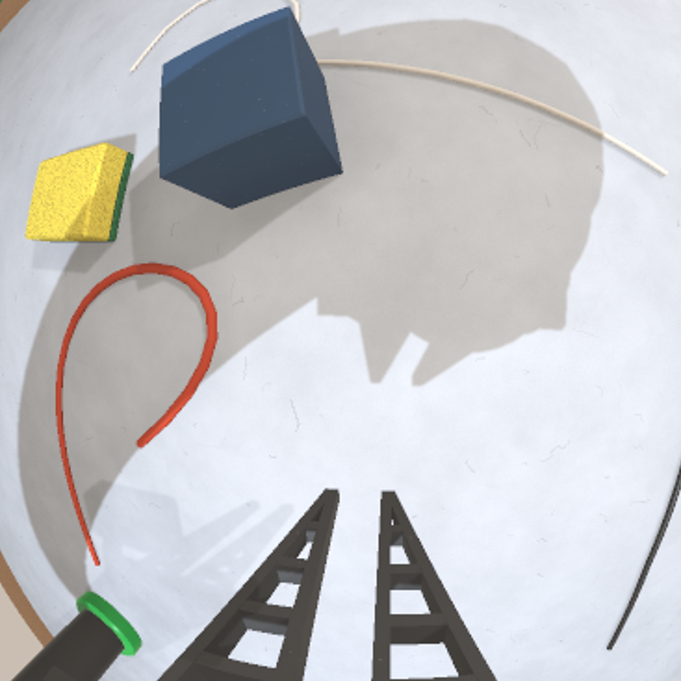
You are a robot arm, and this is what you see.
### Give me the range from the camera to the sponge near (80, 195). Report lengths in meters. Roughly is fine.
0.17 m

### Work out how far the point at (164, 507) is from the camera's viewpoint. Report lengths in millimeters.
210 mm

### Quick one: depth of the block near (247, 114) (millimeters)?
105 mm

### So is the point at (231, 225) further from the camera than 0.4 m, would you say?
No

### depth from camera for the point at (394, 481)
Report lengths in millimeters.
170 mm

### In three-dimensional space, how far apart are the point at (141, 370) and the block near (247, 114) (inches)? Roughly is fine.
6 in

